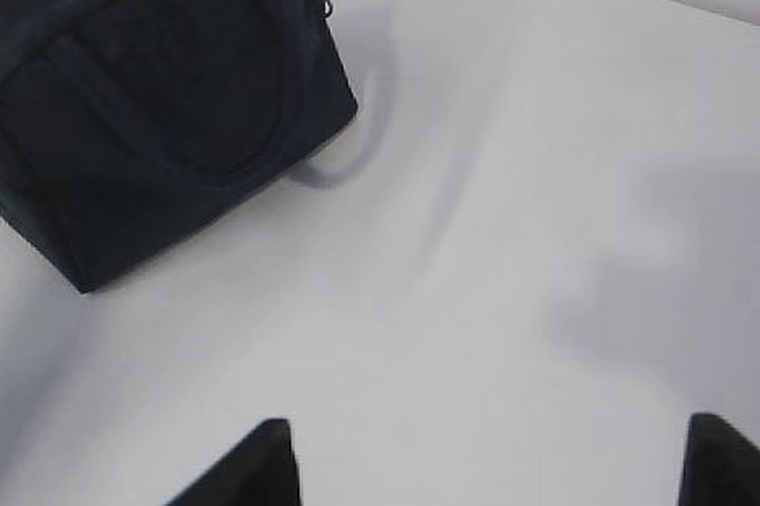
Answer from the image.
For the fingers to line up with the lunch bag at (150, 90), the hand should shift 17.3 centimetres left.
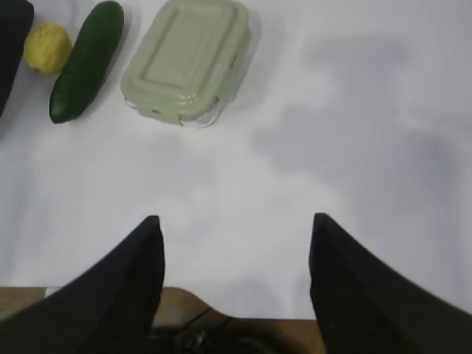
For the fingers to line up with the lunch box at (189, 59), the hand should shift 3.9 centimetres left.
